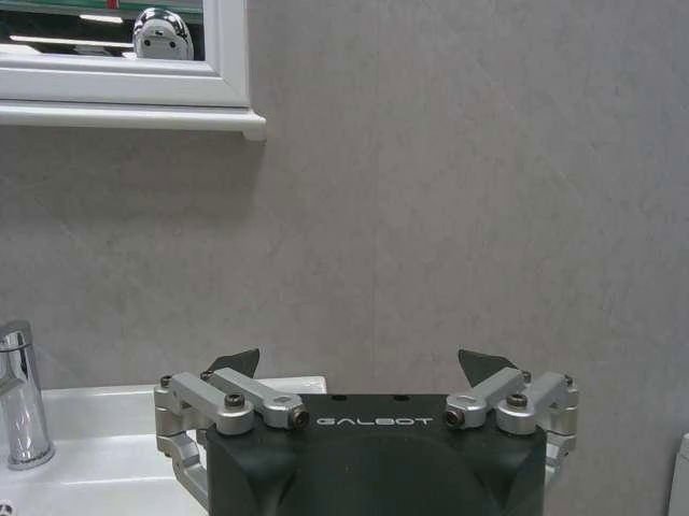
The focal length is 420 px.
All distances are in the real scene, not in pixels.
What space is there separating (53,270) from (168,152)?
0.23 metres

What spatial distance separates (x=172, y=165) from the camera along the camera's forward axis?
23.11 inches

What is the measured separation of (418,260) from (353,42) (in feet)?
1.11

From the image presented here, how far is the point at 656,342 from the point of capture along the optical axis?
0.75 metres

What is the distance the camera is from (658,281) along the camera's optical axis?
2.402ft

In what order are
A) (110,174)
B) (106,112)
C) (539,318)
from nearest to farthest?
(106,112), (110,174), (539,318)

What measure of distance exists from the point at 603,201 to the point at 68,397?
889 millimetres

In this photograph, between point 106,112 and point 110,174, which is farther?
point 110,174

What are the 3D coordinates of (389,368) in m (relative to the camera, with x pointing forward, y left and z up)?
(0.685, -0.084, -0.178)

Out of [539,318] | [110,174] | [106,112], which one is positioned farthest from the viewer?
[539,318]

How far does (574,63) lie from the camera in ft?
2.13

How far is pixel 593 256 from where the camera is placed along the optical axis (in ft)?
2.32

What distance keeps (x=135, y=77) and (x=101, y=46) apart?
0.08 meters

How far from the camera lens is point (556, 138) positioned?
665mm

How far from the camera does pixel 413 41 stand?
0.61 m

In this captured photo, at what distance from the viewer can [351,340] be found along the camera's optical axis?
66.8 cm

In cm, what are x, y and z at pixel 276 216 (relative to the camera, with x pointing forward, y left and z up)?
(62.0, 9.2, 6.4)

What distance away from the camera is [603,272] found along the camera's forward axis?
2.344 feet

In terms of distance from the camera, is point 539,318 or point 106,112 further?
point 539,318

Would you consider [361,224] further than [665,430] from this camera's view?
No

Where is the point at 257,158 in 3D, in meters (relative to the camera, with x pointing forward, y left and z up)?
(0.603, 0.116, 0.147)

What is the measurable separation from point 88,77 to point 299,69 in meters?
0.27

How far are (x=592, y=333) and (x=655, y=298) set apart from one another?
133 mm
